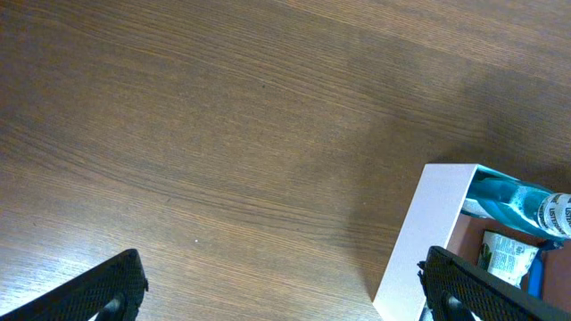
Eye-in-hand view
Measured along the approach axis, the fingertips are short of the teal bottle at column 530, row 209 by 11 centimeters.
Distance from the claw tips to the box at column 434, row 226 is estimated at 26 centimeters.
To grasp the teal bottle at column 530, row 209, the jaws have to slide right.
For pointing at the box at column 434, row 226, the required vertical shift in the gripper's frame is down.
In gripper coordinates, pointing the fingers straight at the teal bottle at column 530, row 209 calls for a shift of 19 centimeters to the right and 6 centimeters down.
